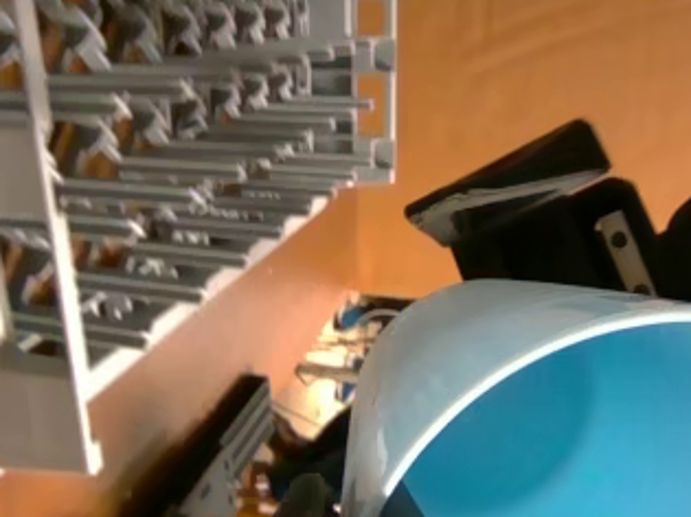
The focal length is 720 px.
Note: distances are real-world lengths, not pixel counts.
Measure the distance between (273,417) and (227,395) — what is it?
0.07m

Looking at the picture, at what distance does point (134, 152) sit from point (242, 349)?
0.821 ft

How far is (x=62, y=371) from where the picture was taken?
0.27 m

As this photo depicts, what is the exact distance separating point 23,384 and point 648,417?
0.764ft

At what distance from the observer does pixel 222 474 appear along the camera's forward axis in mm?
574

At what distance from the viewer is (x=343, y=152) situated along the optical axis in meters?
0.70

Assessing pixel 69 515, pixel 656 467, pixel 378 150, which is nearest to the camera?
pixel 656 467

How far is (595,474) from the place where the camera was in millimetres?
131

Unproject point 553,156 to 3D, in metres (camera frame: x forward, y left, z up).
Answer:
(0.226, -0.066, 0.032)

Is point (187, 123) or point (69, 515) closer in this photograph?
point (69, 515)

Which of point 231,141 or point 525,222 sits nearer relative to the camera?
point 525,222

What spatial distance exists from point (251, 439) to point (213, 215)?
225mm

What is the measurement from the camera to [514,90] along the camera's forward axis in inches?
32.82

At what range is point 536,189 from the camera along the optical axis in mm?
225

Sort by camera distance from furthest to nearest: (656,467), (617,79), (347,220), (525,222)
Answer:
(347,220), (617,79), (525,222), (656,467)

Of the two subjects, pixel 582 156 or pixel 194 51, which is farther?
pixel 194 51

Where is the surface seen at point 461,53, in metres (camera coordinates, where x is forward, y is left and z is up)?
(0.837, -0.137, 0.241)

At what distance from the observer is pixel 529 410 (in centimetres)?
14.3

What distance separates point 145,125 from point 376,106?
0.36 meters

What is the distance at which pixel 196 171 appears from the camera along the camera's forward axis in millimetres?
406

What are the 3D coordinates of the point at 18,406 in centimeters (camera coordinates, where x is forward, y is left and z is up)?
(27.7, 12.7, -5.8)

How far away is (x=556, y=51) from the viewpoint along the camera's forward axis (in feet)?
2.63

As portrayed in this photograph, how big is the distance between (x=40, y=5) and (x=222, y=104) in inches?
7.10
